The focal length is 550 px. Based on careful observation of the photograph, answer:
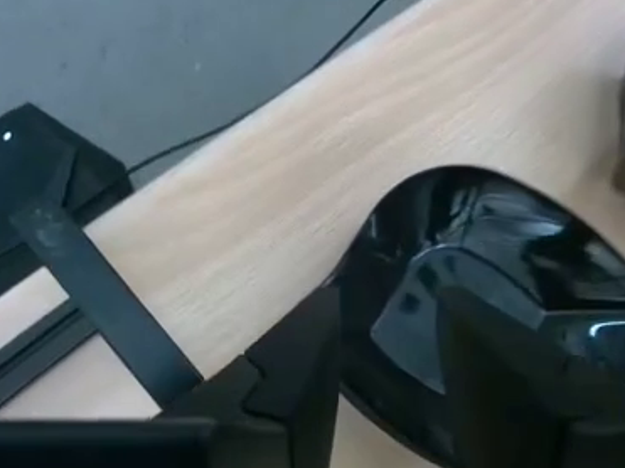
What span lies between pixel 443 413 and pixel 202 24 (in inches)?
49.15

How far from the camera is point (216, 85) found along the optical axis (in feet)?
3.952

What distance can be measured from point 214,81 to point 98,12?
0.292 meters

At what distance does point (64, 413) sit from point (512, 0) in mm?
276

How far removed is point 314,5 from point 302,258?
126.2 centimetres

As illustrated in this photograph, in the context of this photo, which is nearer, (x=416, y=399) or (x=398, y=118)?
(x=416, y=399)

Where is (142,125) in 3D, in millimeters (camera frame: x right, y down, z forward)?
(-354, -228, 1156)

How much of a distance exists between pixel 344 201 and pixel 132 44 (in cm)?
117.2

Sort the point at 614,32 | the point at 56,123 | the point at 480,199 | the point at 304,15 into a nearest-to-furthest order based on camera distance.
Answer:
1. the point at 480,199
2. the point at 614,32
3. the point at 56,123
4. the point at 304,15

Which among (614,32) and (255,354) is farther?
(614,32)

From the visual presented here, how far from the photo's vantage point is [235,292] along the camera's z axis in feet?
0.517

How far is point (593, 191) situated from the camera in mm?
186

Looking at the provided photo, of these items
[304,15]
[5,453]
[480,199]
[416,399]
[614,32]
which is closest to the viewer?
[5,453]

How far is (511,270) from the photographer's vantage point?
151 millimetres

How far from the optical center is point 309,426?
7.0cm

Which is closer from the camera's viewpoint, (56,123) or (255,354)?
(255,354)

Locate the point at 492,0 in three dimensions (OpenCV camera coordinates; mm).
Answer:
(68, -88, 200)

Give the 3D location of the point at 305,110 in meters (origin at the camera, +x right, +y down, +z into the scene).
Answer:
(-0.002, -0.040, 0.176)

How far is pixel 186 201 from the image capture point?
162 millimetres

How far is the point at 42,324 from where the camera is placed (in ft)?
0.893

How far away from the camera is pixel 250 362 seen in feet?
0.241

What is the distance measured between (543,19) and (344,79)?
0.087m

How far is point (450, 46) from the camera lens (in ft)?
0.629
